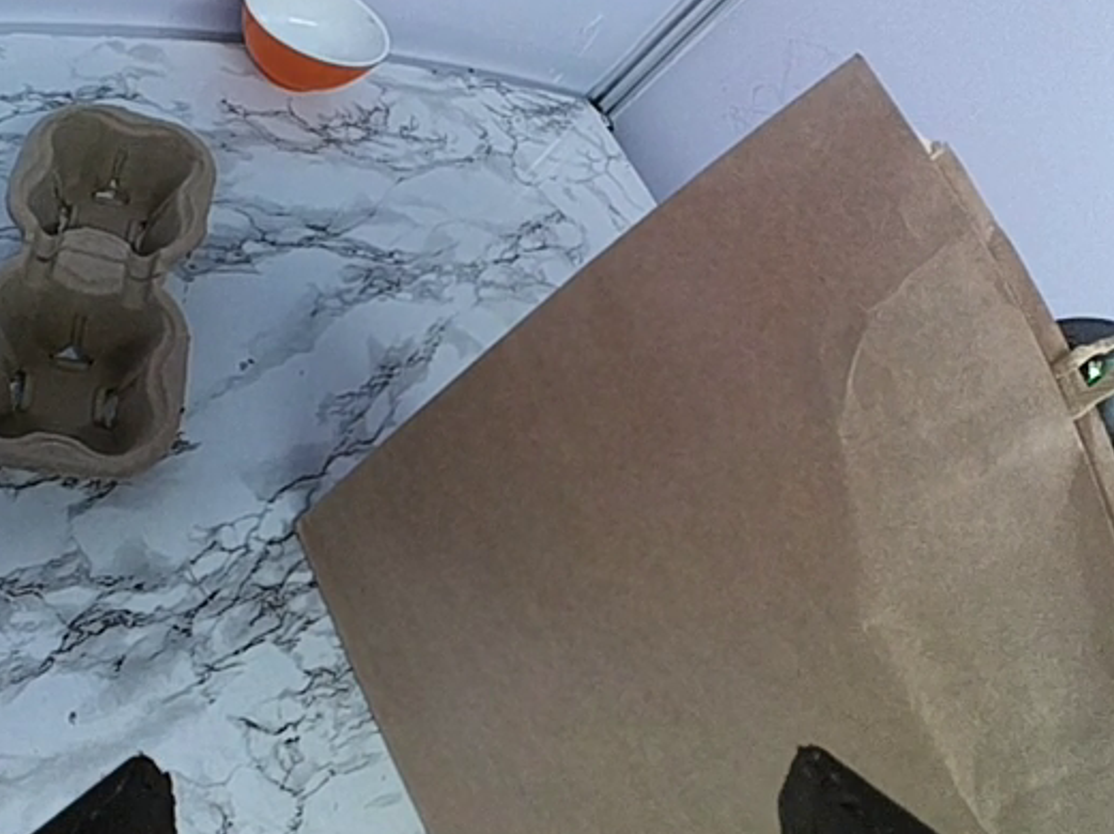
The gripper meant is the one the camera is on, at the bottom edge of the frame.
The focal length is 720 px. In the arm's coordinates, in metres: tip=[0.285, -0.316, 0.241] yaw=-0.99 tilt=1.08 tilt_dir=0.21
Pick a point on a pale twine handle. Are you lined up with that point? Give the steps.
Pale twine handle: pixel (1085, 396)
Going straight down, the gripper lands at: (170, 794)
Error right in the picture ≈ 0.096 m
Error up in the picture ≈ 0.058 m
Picture right, in the arm's axes = (cos(yaw), sin(yaw)) = (cos(-0.99), sin(-0.99)) = (0.549, -0.836)
Picture up, in the arm's axes = (-sin(yaw), cos(yaw)) = (0.836, 0.549)
Move = error right × picture right + error up × picture up = 0.096 × (0.549, -0.836) + 0.058 × (0.836, 0.549) = (0.101, -0.048) m
Target = tip + move = (0.285, -0.316) + (0.101, -0.048) = (0.386, -0.364) m
Distance to move = √(0.101² + (-0.048)²) = 0.112 m
Lined up (within 0.02 m)? 0.112 ≥ 0.02, so no
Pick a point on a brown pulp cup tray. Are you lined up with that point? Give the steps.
Brown pulp cup tray: pixel (67, 364)
Going straight down, the gripper lands at: (170, 794)
Error right in the picture ≈ -0.081 m
Error up in the picture ≈ 0.184 m
Picture right, in the arm's axes = (cos(yaw), sin(yaw)) = (cos(-0.99), sin(-0.99)) = (0.549, -0.836)
Picture up, in the arm's axes = (-sin(yaw), cos(yaw)) = (0.836, 0.549)
Move = error right × picture right + error up × picture up = -0.081 × (0.549, -0.836) + 0.184 × (0.836, 0.549) = (0.109, 0.169) m
Target = tip + move = (0.285, -0.316) + (0.109, 0.169) = (0.394, -0.147) m
Distance to move = √(0.109² + 0.169²) = 0.201 m
Lined up (within 0.02 m)? 0.201 ≥ 0.02, so no
